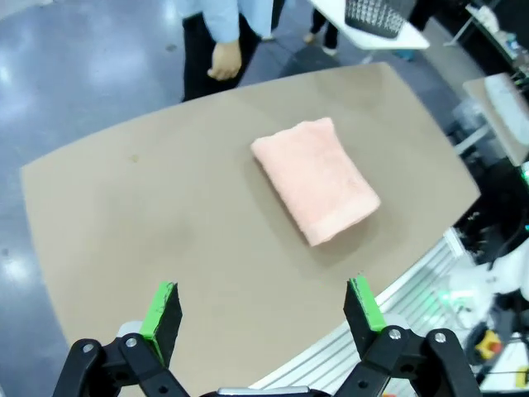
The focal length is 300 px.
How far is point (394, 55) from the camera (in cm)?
274.8
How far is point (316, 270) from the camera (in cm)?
59.0
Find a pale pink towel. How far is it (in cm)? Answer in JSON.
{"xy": [326, 193], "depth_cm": 59.0}
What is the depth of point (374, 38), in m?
1.065
